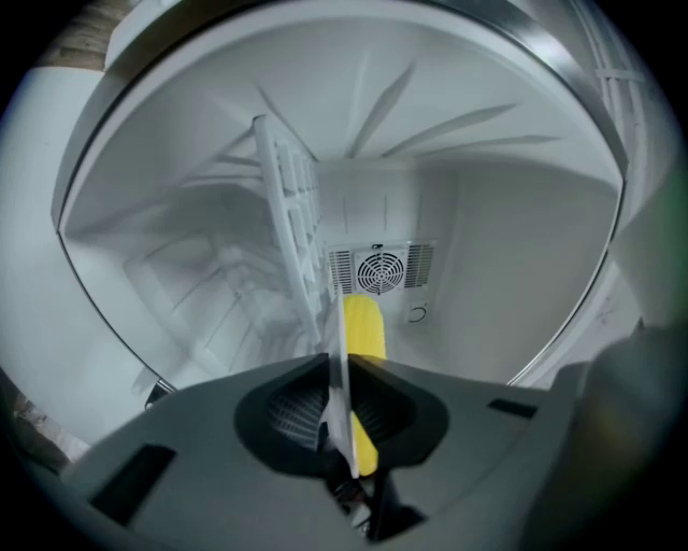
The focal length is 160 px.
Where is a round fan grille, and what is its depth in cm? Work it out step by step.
Position in the image: (381, 272)
Edge pixels: (358, 272), (402, 272)
Apparent size = 402 - 358 = 44 px
Real size ≈ 7.6 cm
Depth = focal length · real size / apparent size = 160 · 7.6 / 44 = 27.6 cm
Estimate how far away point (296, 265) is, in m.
0.074
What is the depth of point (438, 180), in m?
0.196
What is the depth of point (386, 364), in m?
0.088
